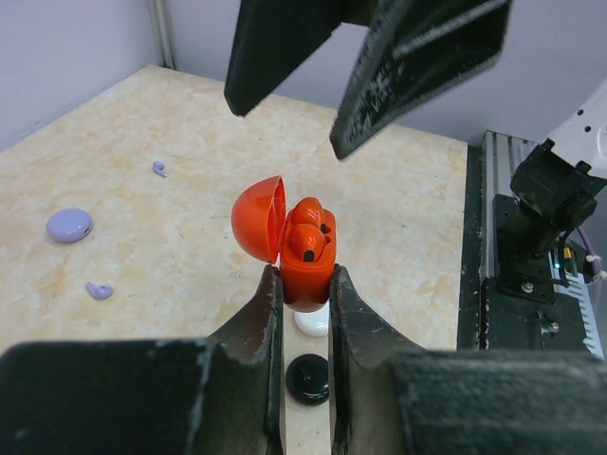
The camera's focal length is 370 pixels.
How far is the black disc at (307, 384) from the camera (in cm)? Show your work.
True size ≈ 4.5 cm
Opposite edges: (306, 355), (308, 405)
Size in the image = √((308 − 306)² + (405 − 355)²) = 50 px
Distance = focal length × true size ÷ size in the image = 370 × 4.5 ÷ 50 = 33.3 cm
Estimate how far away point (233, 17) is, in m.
0.757
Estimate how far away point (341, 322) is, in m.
0.089
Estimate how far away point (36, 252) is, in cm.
44.3
